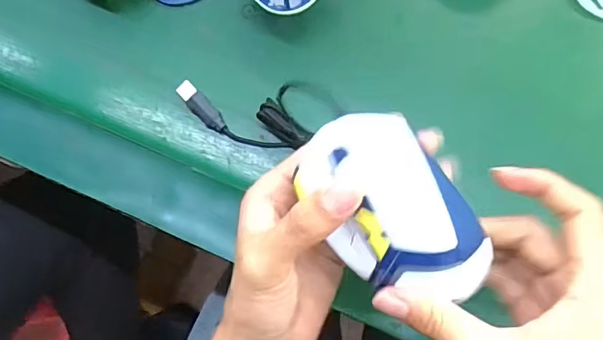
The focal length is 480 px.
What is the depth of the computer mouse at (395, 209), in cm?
23.5
